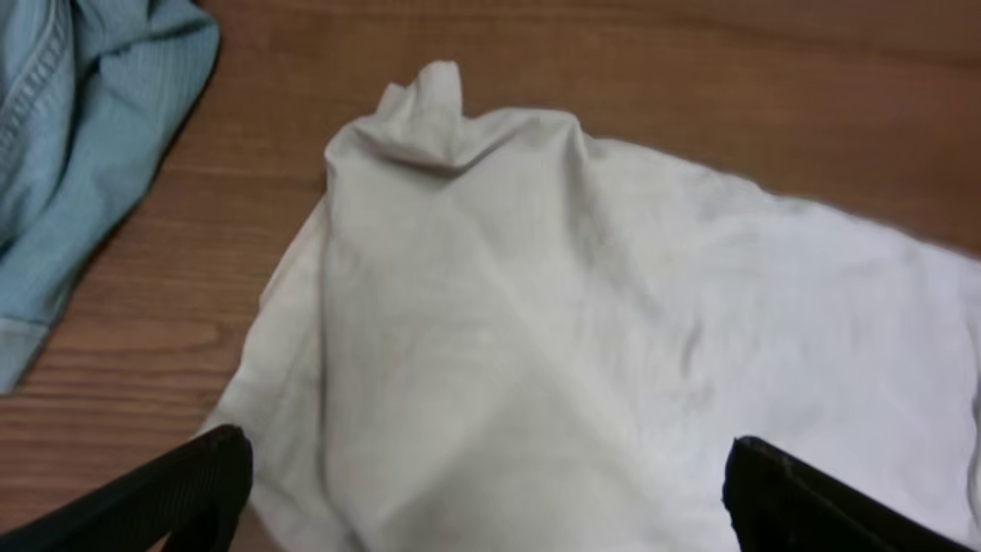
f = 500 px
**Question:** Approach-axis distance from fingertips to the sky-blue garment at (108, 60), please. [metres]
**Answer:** 0.23

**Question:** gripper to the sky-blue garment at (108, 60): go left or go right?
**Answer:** left

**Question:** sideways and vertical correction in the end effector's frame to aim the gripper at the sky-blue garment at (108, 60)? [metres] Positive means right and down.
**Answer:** (-0.21, -0.06)

